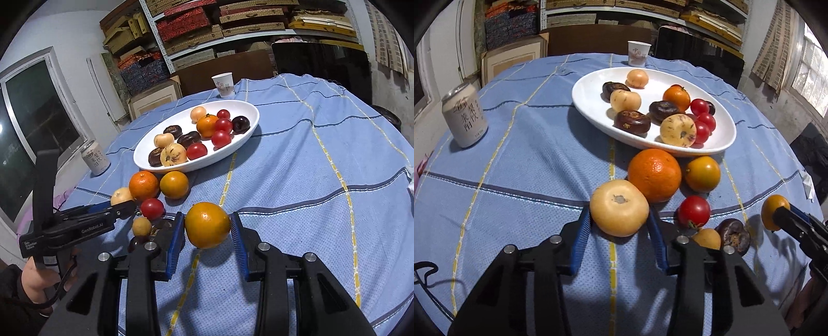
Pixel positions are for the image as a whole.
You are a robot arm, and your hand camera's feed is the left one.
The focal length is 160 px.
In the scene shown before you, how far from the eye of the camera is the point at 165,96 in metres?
1.325

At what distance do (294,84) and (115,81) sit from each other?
1719 millimetres

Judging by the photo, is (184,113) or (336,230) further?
(184,113)

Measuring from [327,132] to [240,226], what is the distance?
0.800 ft

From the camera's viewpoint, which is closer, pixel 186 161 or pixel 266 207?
pixel 266 207

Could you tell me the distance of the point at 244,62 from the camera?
1045 millimetres

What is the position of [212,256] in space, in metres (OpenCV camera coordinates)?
(0.005, 0.077, 0.139)

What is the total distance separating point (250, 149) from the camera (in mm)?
247

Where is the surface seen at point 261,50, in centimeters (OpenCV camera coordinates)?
(44.0, -102.4, 94.3)

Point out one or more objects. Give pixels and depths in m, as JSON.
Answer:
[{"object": "orange-yellow fruit", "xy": [207, 224], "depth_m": 0.114}]

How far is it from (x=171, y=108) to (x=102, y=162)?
0.378 metres

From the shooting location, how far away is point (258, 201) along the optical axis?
6.40 inches

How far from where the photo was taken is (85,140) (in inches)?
45.35

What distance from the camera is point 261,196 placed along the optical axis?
0.166 meters

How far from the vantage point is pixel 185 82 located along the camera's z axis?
4.140 feet

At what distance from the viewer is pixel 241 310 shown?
0.091m

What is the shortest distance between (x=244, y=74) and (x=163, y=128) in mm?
1125
